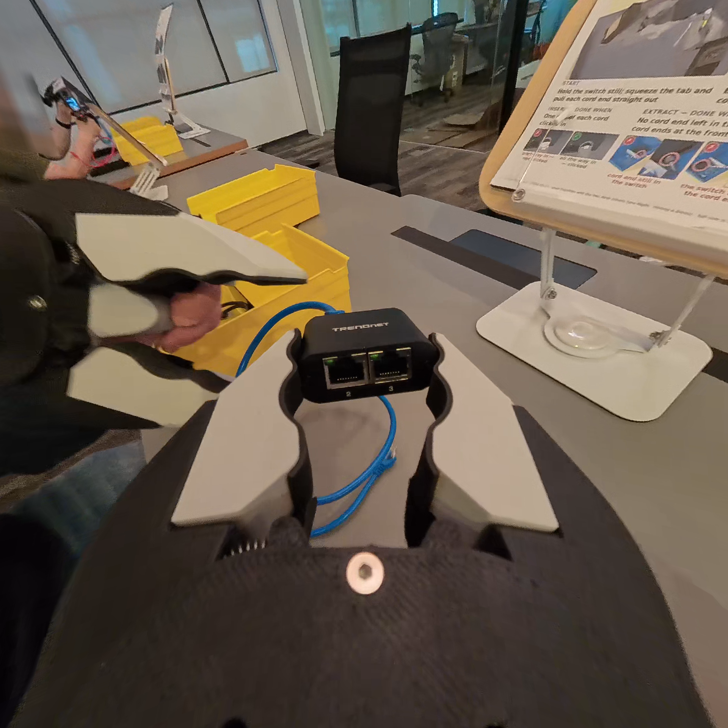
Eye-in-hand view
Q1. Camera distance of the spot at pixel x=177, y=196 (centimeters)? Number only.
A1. 119.3

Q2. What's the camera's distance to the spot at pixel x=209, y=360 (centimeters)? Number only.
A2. 39.1

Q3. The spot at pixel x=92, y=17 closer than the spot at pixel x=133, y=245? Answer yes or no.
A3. No

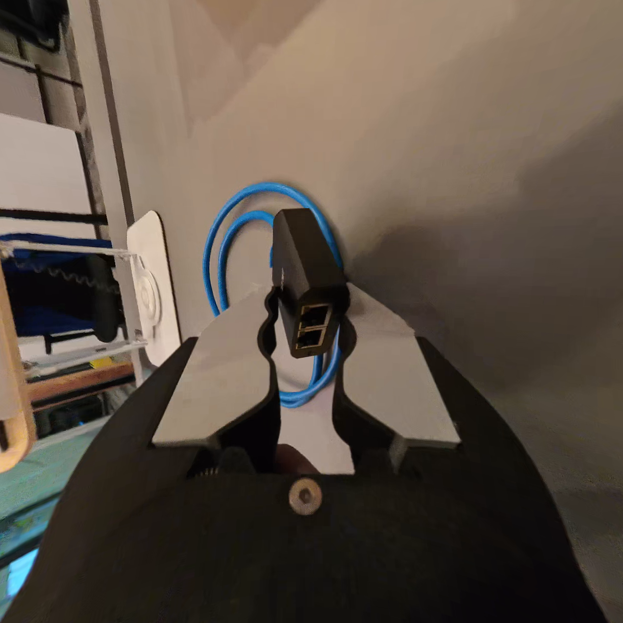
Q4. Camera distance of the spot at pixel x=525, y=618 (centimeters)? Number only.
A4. 3.8

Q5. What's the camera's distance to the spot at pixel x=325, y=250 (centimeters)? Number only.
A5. 10.8

